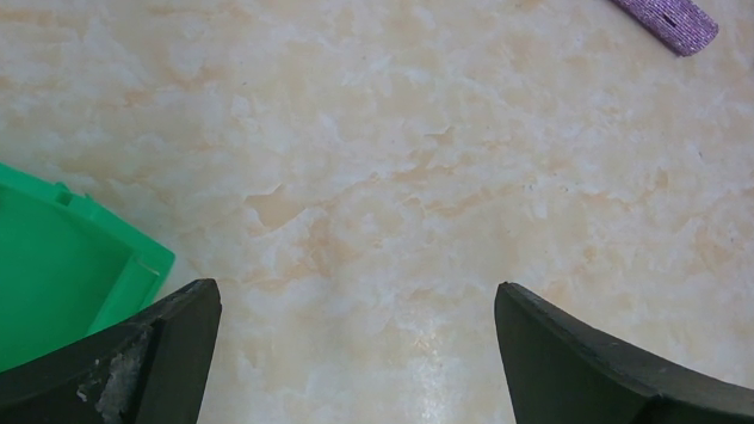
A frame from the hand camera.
If the camera pans right, will the bright green tray near (59,271) drift toward the middle of the frame?
=> No
Hooking the bright green tray near (59,271) and towing it leftward across the picture would take it which way, toward the centre or away from the centre?
=> Away from the centre
